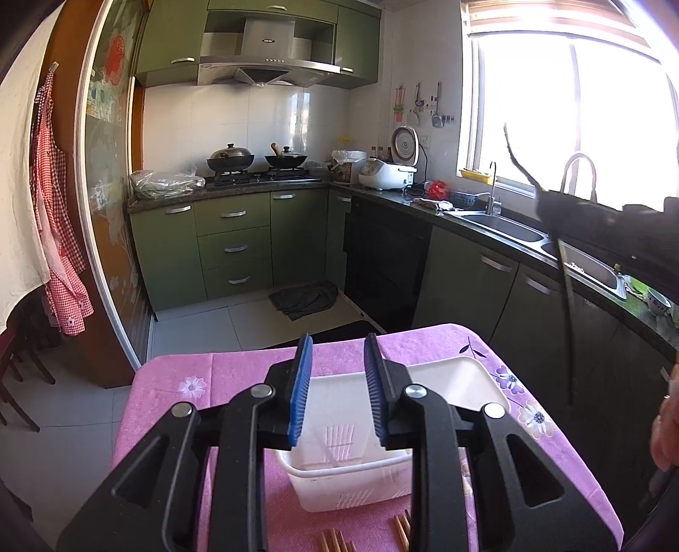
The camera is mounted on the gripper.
Of the white utensil basket seen at (x=461, y=373) and the tabletop seen at (x=211, y=373), the camera is closer to the white utensil basket.
Seen from the camera, the surface at (x=174, y=126) lies at a depth of 138.8 cm.
distance from the white utensil basket seen at (x=461, y=373) to the tabletop seen at (x=211, y=373) is roughly 32.6 cm
Of the surface at (x=323, y=399) and the surface at (x=418, y=129), the camera is closer to the surface at (x=323, y=399).
Between the surface at (x=361, y=498) and the surface at (x=267, y=267), the one closer to the camera is the surface at (x=361, y=498).
